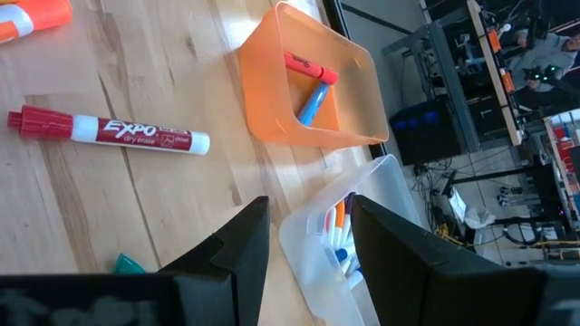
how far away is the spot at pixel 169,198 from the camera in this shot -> approx. 0.224 metres
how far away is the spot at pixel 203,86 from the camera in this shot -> approx. 0.270 metres
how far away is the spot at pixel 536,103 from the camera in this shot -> approx. 2.751 metres
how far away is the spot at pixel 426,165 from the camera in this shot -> approx. 2.993 metres
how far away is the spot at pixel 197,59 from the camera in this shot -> approx. 0.272 metres
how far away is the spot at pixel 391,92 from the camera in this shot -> approx. 2.844 metres
